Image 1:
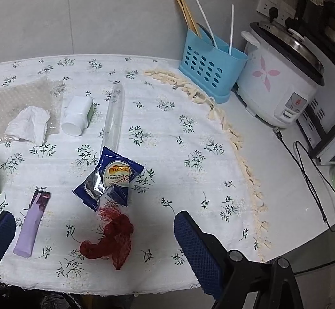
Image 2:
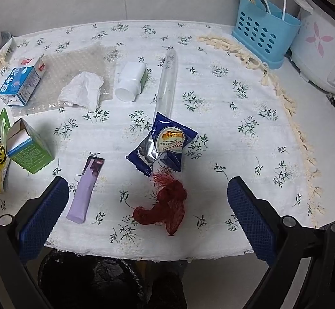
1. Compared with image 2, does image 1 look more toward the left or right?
right
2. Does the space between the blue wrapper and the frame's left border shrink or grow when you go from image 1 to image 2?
grow
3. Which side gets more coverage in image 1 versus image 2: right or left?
right
